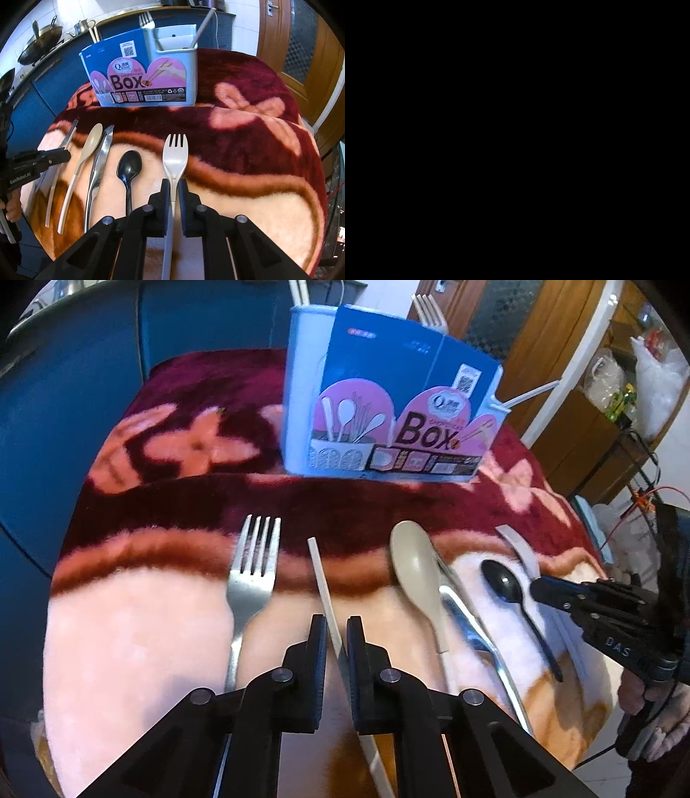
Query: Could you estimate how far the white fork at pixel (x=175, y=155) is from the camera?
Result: 13.3 centimeters.
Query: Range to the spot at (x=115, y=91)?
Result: 18.0 centimeters.
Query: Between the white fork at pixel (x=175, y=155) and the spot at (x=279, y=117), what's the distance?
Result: 19.6 centimeters.
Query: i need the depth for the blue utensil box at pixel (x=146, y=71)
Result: 14.8 centimeters.
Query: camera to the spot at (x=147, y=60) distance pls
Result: 13.5 centimeters.
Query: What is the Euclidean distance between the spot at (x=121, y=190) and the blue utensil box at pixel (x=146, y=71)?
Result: 14.8 centimeters.
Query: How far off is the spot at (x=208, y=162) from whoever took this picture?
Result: 13.1 centimeters.
